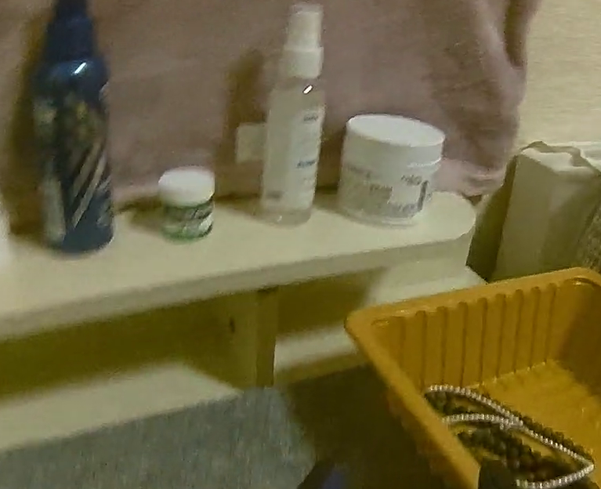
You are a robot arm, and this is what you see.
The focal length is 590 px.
Looking at this photo, what's the depth of the spot at pixel 344,112? Roughly is fine.
379 millimetres
What is the distance between the camera and the spot at pixel 344,178? Roughly is fine.
368 millimetres
How far off is the spot at pixel 230,1 from whoever took this picture? Roughly is fine.
315 millimetres
